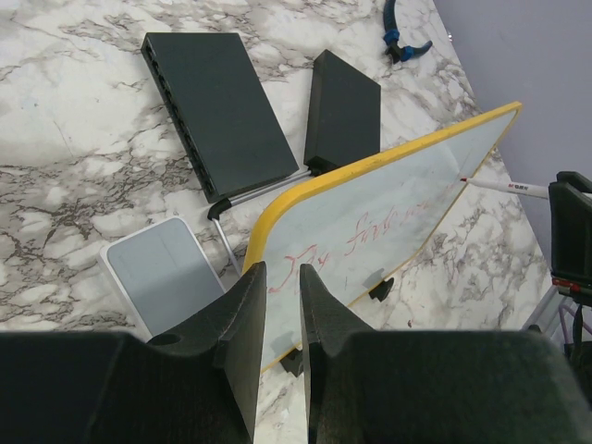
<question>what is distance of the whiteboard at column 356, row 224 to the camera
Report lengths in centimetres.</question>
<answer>22 centimetres</answer>
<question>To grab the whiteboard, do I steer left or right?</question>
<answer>Right</answer>
